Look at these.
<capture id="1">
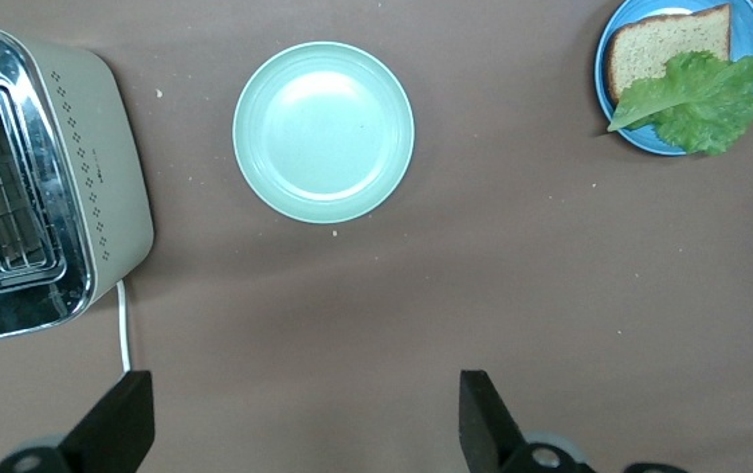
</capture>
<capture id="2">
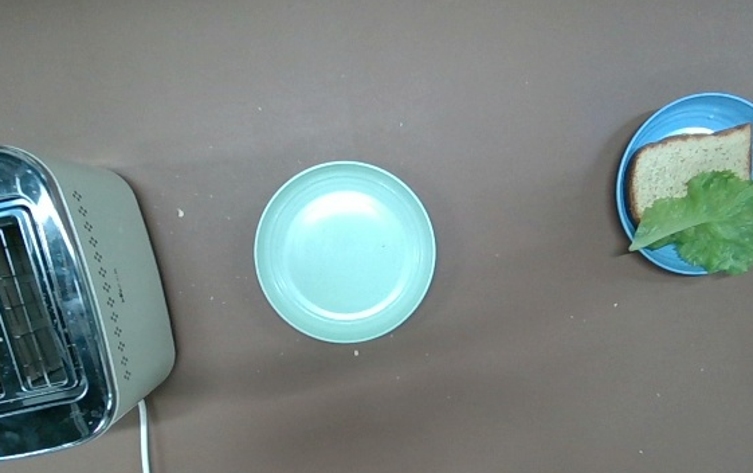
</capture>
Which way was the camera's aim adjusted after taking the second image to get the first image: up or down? Down.
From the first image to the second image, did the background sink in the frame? Yes.
